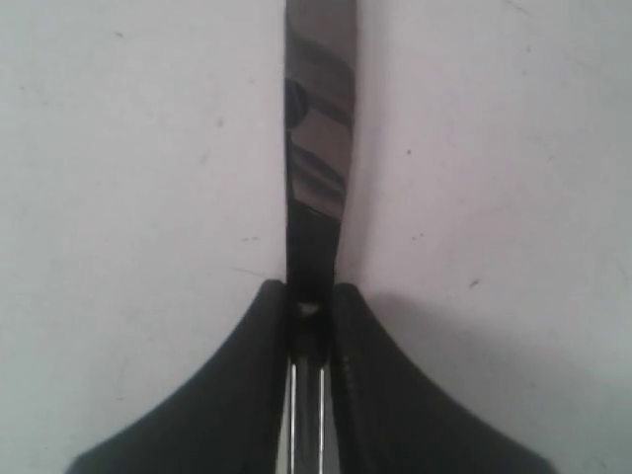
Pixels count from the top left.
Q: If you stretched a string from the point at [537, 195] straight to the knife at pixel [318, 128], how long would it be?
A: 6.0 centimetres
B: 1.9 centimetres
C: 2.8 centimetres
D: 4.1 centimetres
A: A
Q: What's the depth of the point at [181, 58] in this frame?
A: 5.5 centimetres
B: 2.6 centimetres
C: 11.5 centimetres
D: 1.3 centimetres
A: C
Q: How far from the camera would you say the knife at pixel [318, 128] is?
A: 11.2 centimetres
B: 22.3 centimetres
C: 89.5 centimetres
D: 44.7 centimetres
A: A
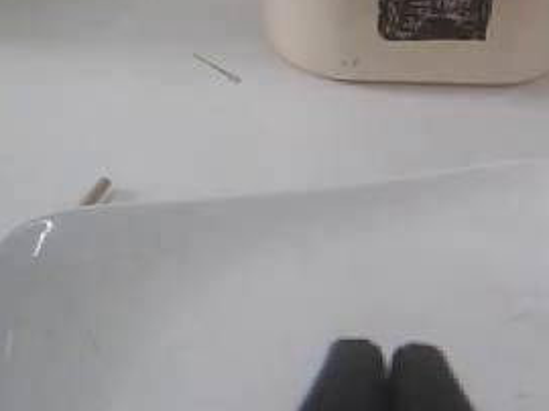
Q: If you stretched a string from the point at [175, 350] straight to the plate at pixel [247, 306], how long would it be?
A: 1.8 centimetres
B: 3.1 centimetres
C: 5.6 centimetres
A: B
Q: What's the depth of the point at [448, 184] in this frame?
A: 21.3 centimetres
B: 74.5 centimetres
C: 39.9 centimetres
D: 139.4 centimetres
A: C
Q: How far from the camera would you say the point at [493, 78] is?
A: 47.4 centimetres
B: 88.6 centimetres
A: A
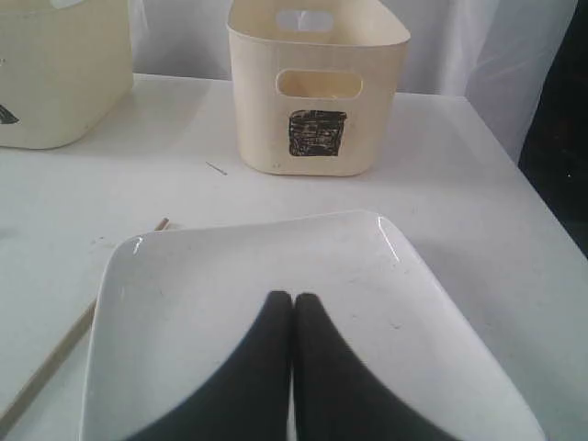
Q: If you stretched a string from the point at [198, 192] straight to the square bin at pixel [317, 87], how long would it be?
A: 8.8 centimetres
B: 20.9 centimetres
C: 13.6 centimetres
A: B
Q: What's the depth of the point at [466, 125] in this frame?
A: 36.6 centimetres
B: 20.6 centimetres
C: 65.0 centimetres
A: C
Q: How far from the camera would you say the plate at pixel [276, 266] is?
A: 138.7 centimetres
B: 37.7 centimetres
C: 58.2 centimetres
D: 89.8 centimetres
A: B
